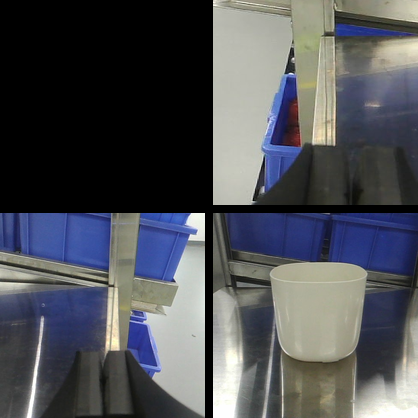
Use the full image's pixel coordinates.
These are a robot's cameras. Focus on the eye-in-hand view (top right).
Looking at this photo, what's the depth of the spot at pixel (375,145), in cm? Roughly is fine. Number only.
34

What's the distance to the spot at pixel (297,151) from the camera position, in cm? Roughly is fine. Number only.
79

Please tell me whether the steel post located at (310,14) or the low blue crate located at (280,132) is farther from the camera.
low blue crate

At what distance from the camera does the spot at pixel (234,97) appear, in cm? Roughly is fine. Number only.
193

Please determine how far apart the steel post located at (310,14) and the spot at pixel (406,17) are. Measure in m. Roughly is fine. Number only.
0.15

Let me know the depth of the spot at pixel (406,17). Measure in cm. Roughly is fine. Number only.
57

